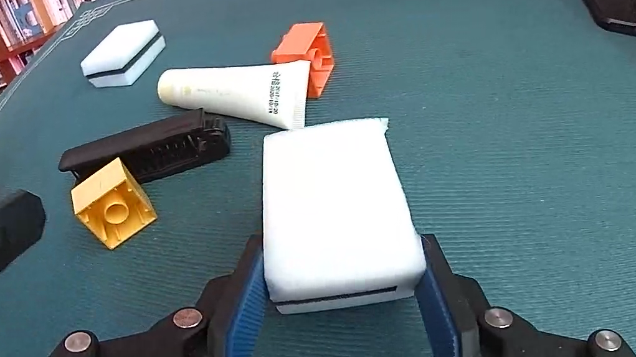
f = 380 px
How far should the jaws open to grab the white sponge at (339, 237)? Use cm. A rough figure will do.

Best guess: 4 cm.

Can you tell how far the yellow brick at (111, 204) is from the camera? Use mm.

Its depth is about 153 mm.

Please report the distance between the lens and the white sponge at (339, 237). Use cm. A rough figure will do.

The camera is 11 cm from the white sponge at (339, 237).

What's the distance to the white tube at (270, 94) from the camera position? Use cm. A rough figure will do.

It's roughly 20 cm from the lens.

